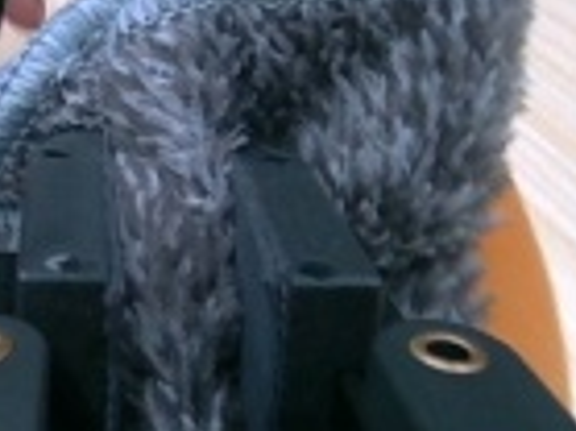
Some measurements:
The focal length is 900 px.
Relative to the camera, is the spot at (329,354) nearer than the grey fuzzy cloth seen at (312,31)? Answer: Yes
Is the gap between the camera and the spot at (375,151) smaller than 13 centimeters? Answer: Yes
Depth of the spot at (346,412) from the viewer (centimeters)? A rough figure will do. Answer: 8 centimeters
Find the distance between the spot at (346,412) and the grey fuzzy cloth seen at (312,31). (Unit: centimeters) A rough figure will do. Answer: 4 centimeters
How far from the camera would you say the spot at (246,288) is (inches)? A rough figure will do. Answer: 3 inches
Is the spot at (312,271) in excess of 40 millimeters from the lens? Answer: Yes
